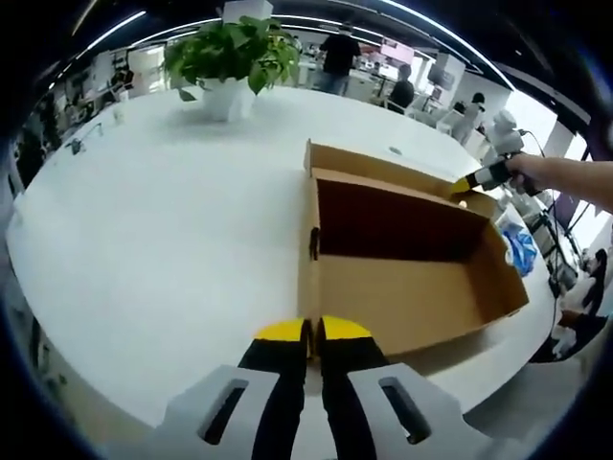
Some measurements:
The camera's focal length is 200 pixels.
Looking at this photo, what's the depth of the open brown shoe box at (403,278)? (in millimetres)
About 225 millimeters.
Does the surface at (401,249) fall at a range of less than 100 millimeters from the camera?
No.
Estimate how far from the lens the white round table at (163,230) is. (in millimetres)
About 215 millimeters.
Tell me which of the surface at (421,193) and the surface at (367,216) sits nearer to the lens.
The surface at (367,216).
